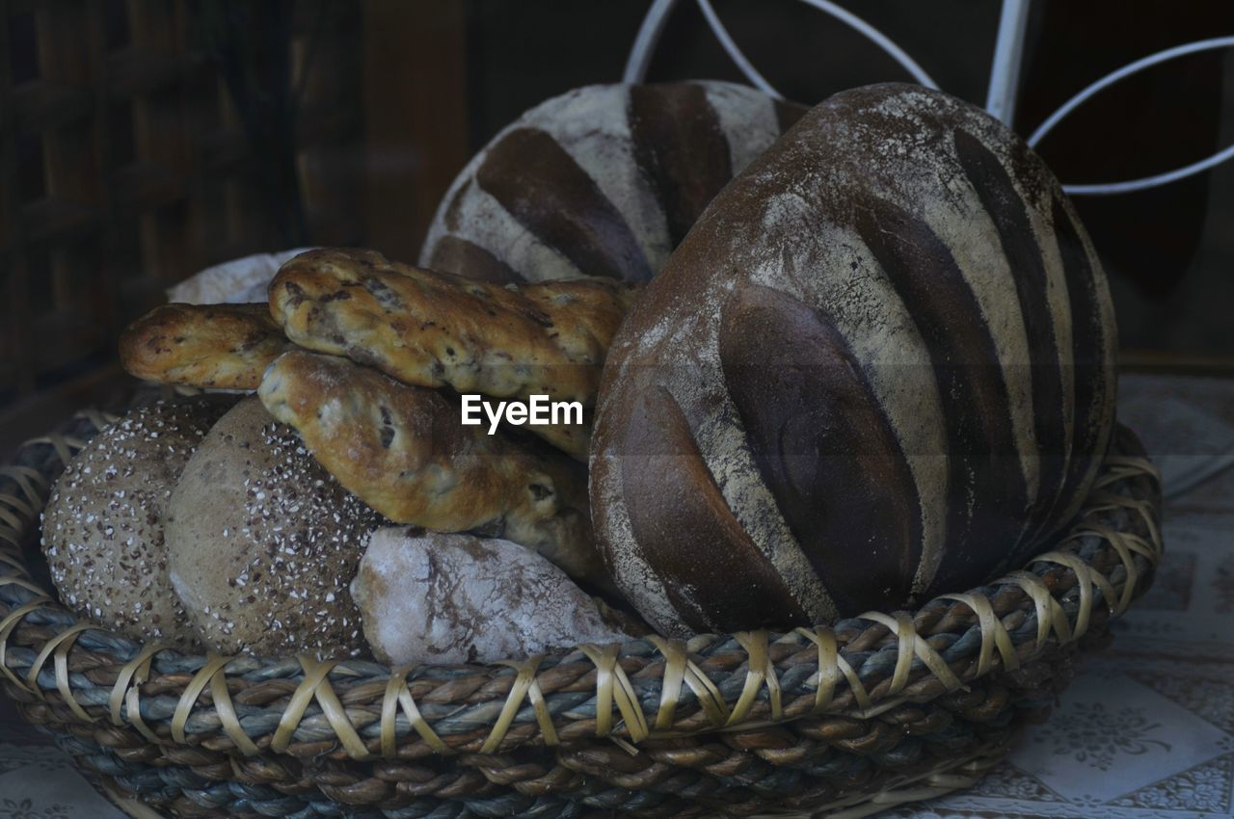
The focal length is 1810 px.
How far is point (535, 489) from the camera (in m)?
0.794
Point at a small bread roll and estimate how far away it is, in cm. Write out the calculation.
Pixel: (468, 601)
Edge pixels: (352, 584), (629, 638)
Size in the image = sqrt((629 - 352)**2 + (638 - 584)**2) = 282 px
True size ~ 11.7 cm
Distance = focal length * true size / size in the image = 1810 * 11.7 / 282 = 75.1 cm
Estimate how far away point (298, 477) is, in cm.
75.8
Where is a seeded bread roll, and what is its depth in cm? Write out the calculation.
Pixel: (265, 541)
Edge pixels: (226, 416), (300, 650)
Size in the image = sqrt((300 - 226)**2 + (650 - 416)**2) = 245 px
True size ~ 10.2 cm
Distance = focal length * true size / size in the image = 1810 * 10.2 / 245 = 75.4 cm
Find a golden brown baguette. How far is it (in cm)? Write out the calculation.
Pixel: (455, 329)
Edge pixels: (270, 291), (603, 357)
Size in the image = sqrt((603 - 270)**2 + (357 - 291)**2) = 339 px
True size ~ 14.2 cm
Distance = focal length * true size / size in the image = 1810 * 14.2 / 339 = 75.8 cm
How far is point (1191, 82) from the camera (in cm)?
90.4
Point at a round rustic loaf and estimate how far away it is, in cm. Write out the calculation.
Pixel: (854, 374)
Edge pixels: (643, 615), (1043, 167)
Size in the image = sqrt((1043 - 643)**2 + (615 - 167)**2) = 601 px
True size ~ 24.9 cm
Distance = focal length * true size / size in the image = 1810 * 24.9 / 601 = 75.0 cm
